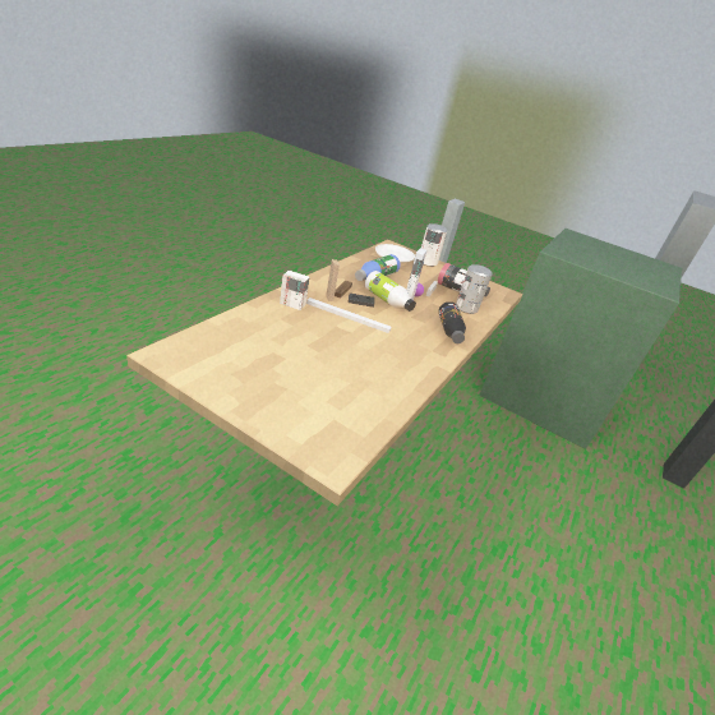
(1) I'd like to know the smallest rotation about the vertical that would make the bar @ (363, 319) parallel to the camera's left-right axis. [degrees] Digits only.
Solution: 21
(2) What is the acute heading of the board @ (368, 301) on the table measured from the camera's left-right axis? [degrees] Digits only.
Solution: 2
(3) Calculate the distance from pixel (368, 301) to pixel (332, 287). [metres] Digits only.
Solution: 0.104
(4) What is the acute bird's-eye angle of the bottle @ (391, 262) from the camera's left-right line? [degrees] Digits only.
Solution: 51
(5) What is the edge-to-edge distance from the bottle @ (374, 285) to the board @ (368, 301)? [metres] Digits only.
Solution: 0.012
